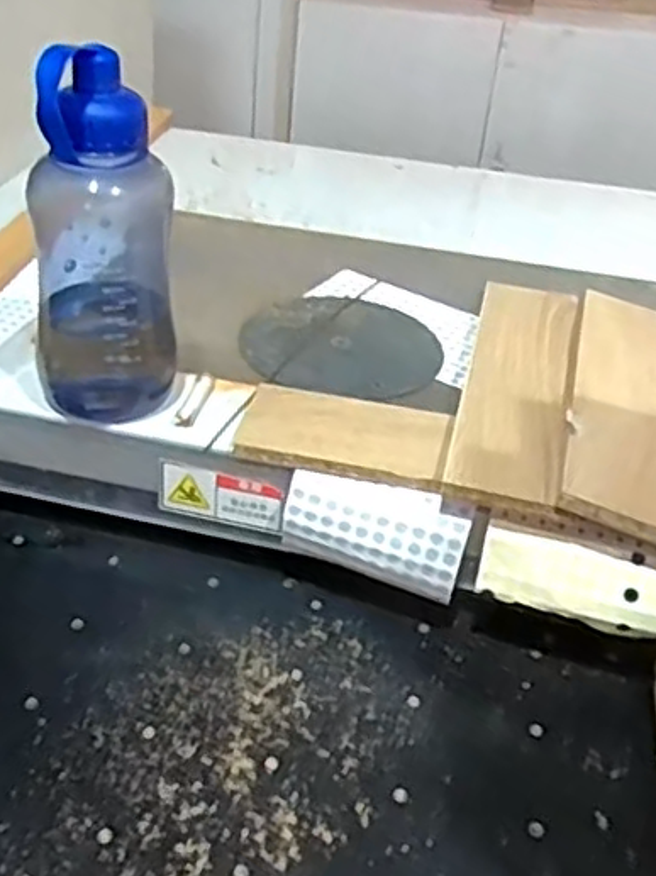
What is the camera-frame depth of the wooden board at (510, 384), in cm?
77.5
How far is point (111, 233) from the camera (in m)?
0.644
